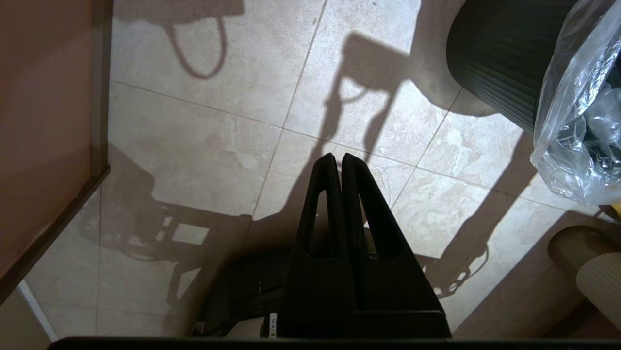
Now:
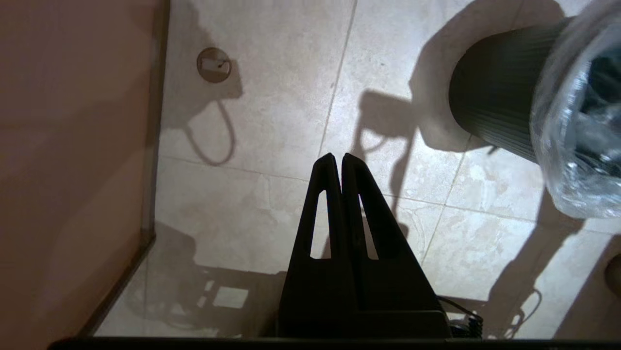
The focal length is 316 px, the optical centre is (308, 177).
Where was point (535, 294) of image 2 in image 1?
[484, 256]
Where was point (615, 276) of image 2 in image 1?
[559, 246]
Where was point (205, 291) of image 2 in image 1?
[164, 226]
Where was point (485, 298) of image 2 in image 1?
[438, 256]
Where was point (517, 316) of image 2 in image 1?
[463, 273]
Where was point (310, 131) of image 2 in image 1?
[285, 71]
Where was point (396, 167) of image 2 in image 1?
[372, 123]
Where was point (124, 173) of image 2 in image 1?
[62, 98]
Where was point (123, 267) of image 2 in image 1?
[69, 199]
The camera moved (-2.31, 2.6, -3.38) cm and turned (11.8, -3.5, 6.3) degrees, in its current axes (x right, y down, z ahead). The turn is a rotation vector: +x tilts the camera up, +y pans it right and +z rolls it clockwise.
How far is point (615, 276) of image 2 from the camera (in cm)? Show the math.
Same point in image 1: (559, 246)
Lens distortion: small
With the camera's turn undone = (559, 246) rotated by (-11.8, 3.5, -6.3) degrees = (620, 291)
Disparity in y = 291 - 276 = 15 px
Pixels from centre = 291 - 177 = 114 px
Depth = (focal length * move down - pixels from centre * move ahead) / disparity = (316 * 2.6 - 114 * (-3.38)) / 15 = (821.6 - (-385.32)) / 15 = 1206.92 / 15 = 80.5 cm
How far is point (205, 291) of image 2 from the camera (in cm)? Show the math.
Same point in image 1: (164, 226)
Lens distortion: small
With the camera's turn undone = (164, 226) rotated by (-11.8, 3.5, -6.3) degrees = (189, 309)
Disparity in y = 309 - 291 = 18 px
Pixels from centre = 309 - 177 = 132 px
Depth = (focal length * move down - pixels from centre * move ahead) / disparity = (316 * 2.6 - 132 * (-3.38)) / 18 = (821.6 - (-446.16)) / 18 = 1267.76 / 18 = 70.4 cm
